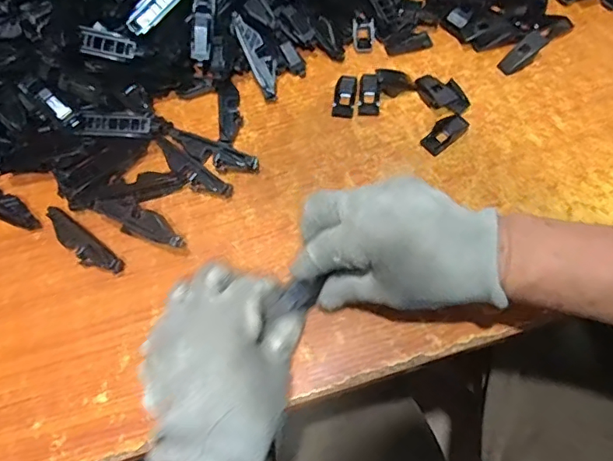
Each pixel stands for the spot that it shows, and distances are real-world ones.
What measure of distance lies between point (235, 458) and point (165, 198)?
0.222 m

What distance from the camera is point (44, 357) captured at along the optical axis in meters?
0.368

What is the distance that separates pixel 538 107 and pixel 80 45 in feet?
1.237

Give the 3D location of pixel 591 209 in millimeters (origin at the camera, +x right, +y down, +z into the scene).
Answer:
(219, -16, 391)

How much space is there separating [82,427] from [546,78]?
0.458m

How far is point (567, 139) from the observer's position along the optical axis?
0.415m

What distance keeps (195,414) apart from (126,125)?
0.244m

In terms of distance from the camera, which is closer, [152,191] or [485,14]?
[152,191]

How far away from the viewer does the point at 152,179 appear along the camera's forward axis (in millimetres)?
416

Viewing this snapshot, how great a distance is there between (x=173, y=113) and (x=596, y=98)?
36.4cm

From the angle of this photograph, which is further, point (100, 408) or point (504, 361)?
point (504, 361)

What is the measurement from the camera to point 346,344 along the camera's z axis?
359 millimetres

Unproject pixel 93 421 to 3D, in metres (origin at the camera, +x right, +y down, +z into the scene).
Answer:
(-0.146, 0.131, 0.349)

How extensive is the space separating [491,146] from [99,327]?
1.104 feet

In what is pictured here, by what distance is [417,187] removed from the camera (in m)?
0.324

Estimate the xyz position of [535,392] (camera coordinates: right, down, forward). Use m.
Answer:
(0.213, 0.150, 0.474)

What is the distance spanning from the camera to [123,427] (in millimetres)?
347

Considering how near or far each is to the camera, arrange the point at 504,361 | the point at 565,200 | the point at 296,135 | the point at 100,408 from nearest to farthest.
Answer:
the point at 100,408 → the point at 565,200 → the point at 296,135 → the point at 504,361

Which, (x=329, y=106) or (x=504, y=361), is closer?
(x=329, y=106)

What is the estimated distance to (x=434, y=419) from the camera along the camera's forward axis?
894mm

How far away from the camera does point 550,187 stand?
0.399 metres

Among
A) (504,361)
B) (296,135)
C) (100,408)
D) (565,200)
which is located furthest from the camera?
(504,361)

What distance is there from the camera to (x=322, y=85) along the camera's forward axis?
45.5cm
